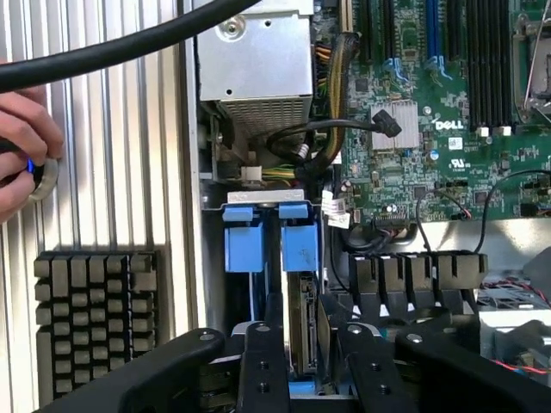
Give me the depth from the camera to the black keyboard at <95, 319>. 33.0cm
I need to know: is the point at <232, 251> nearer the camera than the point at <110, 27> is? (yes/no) yes
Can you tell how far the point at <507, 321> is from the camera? 24.8cm
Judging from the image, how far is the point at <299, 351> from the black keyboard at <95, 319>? 23.1cm
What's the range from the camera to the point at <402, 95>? 32.7cm
